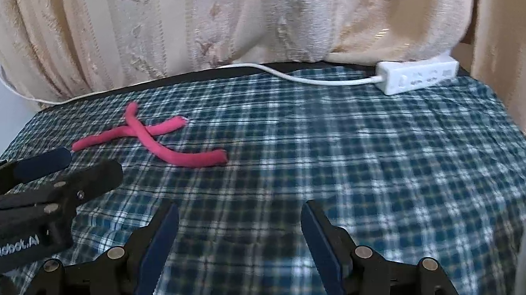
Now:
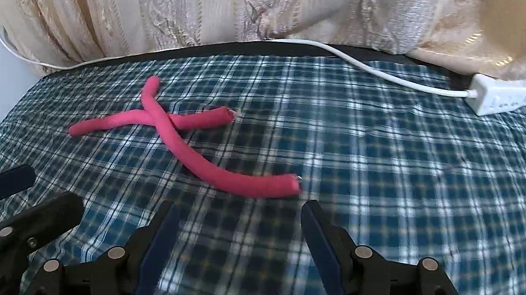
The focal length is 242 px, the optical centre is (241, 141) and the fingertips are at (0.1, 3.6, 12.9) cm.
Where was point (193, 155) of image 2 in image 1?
[162, 149]
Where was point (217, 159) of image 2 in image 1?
[177, 150]
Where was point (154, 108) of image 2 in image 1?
[135, 123]
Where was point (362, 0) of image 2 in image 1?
[277, 26]
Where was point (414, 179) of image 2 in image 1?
[313, 145]
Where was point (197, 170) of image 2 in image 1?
[163, 156]
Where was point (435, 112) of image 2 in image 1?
[342, 99]
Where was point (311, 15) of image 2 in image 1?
[242, 44]
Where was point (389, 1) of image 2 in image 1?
[295, 23]
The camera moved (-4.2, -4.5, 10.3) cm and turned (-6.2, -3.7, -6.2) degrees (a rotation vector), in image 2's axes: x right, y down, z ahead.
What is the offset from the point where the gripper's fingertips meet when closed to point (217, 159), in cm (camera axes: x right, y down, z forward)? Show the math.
In image 1: (177, 150)
Lens distortion: small
With the camera's turn undone = (177, 150) rotated by (6.2, 3.7, 6.2) degrees = (194, 118)
Parallax in y = 118 - 159 = -41 px
Pixels from centre = 118 - 141 = -23 px
Depth = (focal length * move down - pixels from centre * move ahead) / parallax = (242 * (-4.5) - (-23) * 10.3) / (-41) = (-1089 - (-236.9)) / (-41) = -852.1 / (-41) = 20.8 cm
Right of the camera = (x - centre x) * depth / focal length = (217 - 241) * 20.8 / 242 = -2.1 cm
Down from the camera = (y - centre y) * depth / focal length = (159 - 141) * 20.8 / 242 = 1.5 cm
Offset = (right, down, depth) - fingertips = (-2.1, 1.5, 20.8) - (0.1, 3.6, 12.9) = (-2.2, -2.1, 7.9) cm
If I closed now, would that point be between the fingertips? no
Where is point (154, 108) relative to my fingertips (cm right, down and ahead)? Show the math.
In image 1: (135, 123)
Lens distortion: too large to triangulate
Depth by eye ~ 22.8 cm
Right of the camera ~ -8.6 cm
Down from the camera ~ -3.3 cm
Offset = (right, down, depth) - fingertips = (-8.6, -3.3, 22.8) - (0.1, 3.6, 12.9) = (-8.7, -6.9, 9.9) cm
If I closed now, would that point be between the fingertips? no
